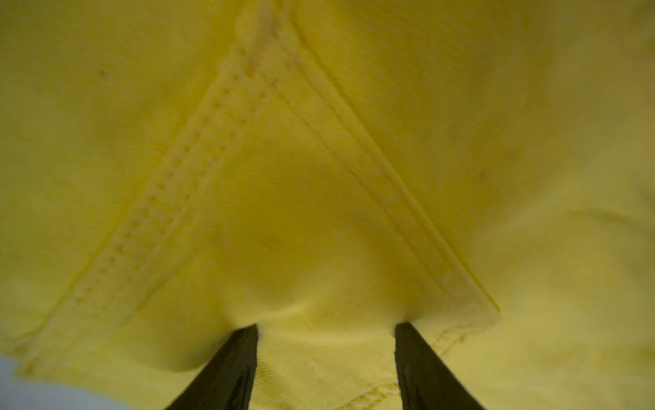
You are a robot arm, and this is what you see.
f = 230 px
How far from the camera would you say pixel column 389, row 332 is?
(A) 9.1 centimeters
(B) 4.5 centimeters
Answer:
(A)
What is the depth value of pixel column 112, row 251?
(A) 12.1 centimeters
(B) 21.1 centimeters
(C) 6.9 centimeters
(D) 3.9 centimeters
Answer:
(C)
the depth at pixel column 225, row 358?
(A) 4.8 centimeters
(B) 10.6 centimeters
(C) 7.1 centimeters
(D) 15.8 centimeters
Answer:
(C)
